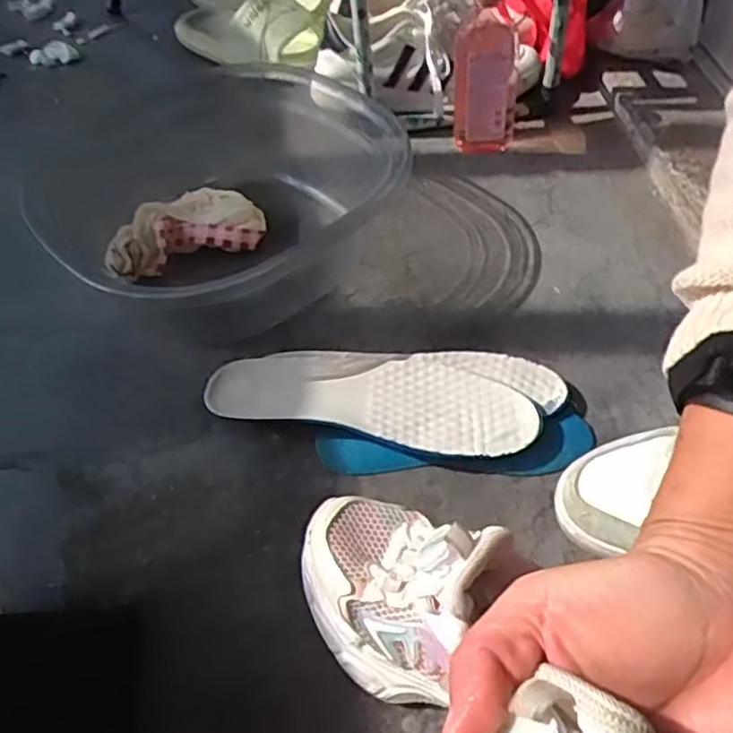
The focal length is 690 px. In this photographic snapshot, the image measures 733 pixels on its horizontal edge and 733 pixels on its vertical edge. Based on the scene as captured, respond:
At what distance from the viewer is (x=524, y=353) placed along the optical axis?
546 millimetres

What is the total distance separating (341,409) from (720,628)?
31.7cm

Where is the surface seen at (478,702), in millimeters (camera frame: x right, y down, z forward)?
(33, 100, 206)

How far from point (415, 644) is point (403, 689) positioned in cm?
3.3

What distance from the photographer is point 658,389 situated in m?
0.516

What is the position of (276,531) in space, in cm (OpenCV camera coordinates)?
(-6.1, 11.2, 47.1)

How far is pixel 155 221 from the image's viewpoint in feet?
2.058

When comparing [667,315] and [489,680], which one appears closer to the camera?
[489,680]

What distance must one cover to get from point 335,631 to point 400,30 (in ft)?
1.921

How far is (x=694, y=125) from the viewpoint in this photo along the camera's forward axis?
684 millimetres

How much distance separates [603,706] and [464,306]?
1.367ft

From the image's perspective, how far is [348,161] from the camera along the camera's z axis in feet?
2.274

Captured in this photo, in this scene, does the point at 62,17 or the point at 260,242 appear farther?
the point at 62,17

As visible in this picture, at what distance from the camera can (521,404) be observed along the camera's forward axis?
49.7 centimetres

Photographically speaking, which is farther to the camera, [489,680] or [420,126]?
[420,126]

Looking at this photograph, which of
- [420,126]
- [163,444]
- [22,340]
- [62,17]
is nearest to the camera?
[163,444]

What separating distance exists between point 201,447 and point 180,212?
0.244 meters

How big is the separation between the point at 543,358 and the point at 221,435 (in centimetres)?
25.5

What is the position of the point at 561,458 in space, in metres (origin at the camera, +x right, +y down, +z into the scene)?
(0.135, 0.064, 0.481)

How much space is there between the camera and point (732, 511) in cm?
22.2

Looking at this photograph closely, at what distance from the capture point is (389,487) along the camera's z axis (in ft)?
1.581

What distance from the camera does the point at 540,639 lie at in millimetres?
216

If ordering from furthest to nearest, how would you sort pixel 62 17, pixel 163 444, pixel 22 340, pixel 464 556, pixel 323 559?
pixel 62 17, pixel 22 340, pixel 163 444, pixel 323 559, pixel 464 556
